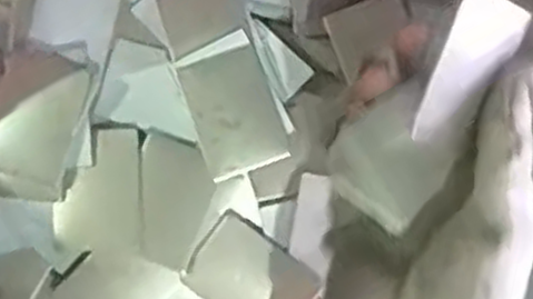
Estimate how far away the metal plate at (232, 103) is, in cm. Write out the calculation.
Opposite edges: (212, 54), (252, 170)
Real size ≈ 5.0 cm
Size in the image = √((252 - 212)² + (170 - 54)²) = 123 px
Focal length ≈ 860 px
Depth = focal length · real size / size in the image = 860 · 5.0 / 123 = 35.0 cm
